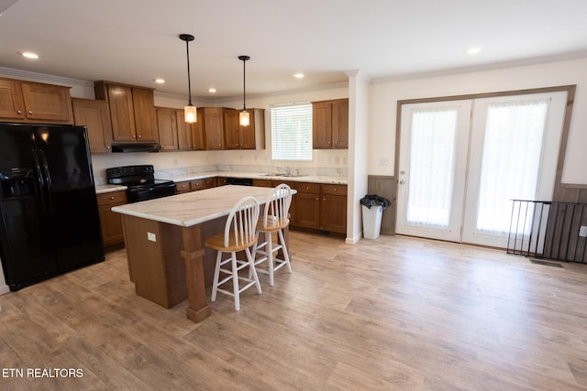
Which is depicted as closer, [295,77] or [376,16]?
[376,16]

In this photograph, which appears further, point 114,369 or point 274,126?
point 274,126

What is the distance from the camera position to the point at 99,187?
13.8 ft

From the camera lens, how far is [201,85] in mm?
4793

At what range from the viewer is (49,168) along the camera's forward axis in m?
3.18

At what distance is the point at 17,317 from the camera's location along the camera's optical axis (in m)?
2.57

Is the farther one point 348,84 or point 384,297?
point 348,84

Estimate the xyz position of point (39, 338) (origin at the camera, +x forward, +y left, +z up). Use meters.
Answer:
(2.28, 2.02, -1.14)

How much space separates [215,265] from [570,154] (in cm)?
439

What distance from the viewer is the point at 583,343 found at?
2.13 meters

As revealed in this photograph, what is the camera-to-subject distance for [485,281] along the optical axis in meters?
3.09

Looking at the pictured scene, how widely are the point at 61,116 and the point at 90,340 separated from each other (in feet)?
9.41

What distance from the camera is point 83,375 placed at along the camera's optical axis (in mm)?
1909

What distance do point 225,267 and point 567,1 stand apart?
3.74 meters

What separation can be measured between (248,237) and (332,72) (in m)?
2.70

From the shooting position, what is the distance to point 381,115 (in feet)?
14.6

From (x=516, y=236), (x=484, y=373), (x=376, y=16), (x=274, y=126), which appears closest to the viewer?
(x=484, y=373)

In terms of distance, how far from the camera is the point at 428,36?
2.67 m

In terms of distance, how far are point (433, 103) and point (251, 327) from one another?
12.4 ft

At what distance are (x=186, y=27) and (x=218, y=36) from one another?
0.97 ft

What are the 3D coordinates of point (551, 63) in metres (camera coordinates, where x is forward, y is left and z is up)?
(3.39, -3.06, 1.56)

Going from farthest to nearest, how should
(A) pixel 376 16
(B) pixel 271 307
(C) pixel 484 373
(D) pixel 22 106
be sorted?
1. (D) pixel 22 106
2. (B) pixel 271 307
3. (A) pixel 376 16
4. (C) pixel 484 373

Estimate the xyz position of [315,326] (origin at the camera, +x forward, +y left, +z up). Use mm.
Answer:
(2387, -180, -1093)
